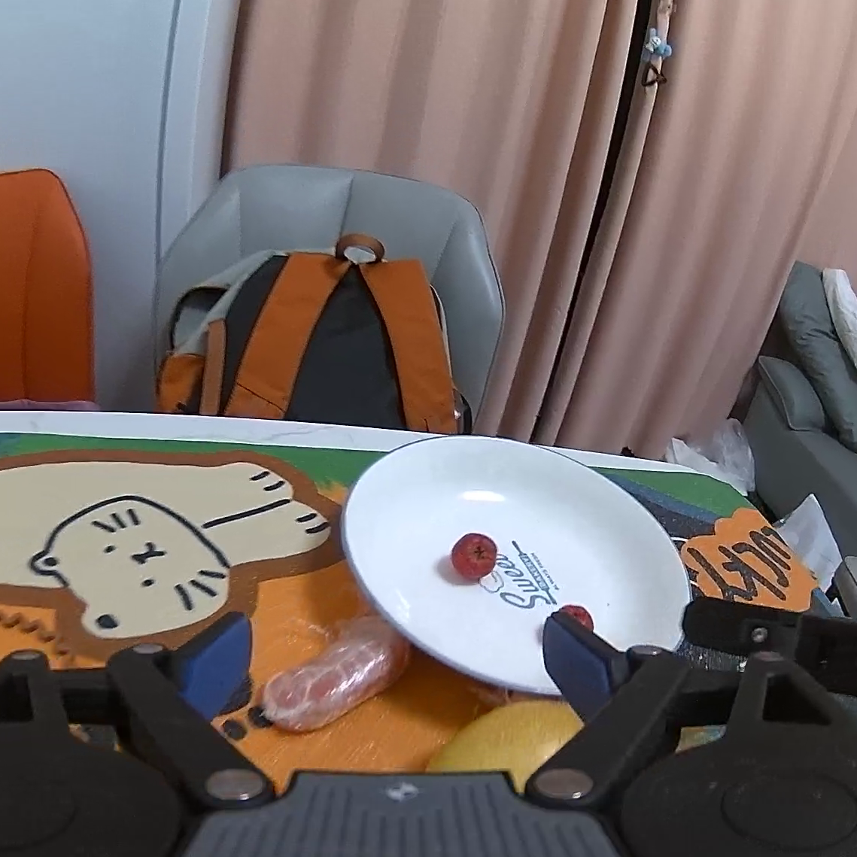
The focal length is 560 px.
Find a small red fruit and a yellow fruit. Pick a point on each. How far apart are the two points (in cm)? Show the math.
Small red fruit: at (474, 554), depth ≈ 31.1 cm
Yellow fruit: at (516, 737), depth ≈ 18.7 cm
Gap in the image plane ≈ 5.3 cm
Depth gap = 31.1 − 18.7 = 12.4 cm
Distance = √(gap in the image plane² + depth gap²) = √(5.3² + 12.4²) = 13.5 cm
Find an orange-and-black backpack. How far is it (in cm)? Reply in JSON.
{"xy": [282, 337], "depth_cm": 62.1}
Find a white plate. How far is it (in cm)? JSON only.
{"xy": [575, 541], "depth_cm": 36.0}
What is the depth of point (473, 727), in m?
0.199
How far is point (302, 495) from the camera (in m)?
0.369
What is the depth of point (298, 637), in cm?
27.7
